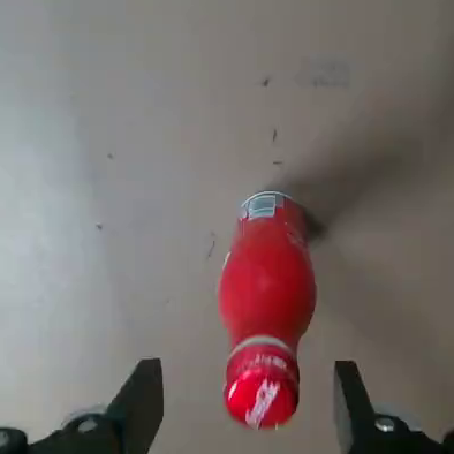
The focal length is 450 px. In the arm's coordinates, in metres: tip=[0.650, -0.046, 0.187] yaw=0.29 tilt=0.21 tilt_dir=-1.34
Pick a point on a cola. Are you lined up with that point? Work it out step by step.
Cola: pixel (267, 288)
Spot straight below the gripper: (250, 370)
Error right in the picture: about 0.005 m
Error up in the picture: about 0.011 m
Picture right, in the arm's axes = (cos(yaw), sin(yaw)) = (cos(0.29), sin(0.29)) = (0.958, 0.286)
Picture up, in the arm's axes = (-sin(yaw), cos(yaw)) = (-0.286, 0.958)
Move = error right * picture right + error up * picture up = 0.005 * (0.958, 0.286) + 0.011 * (-0.286, 0.958) = (0.002, 0.012) m
Target = tip + move = (0.650, -0.046) + (0.002, 0.012) = (0.652, -0.034) m
Distance to move = sqrt(0.002^2 + 0.012^2) = 0.012 m
Lined up (within 0.02 m)? 0.012 < 0.02, so yes
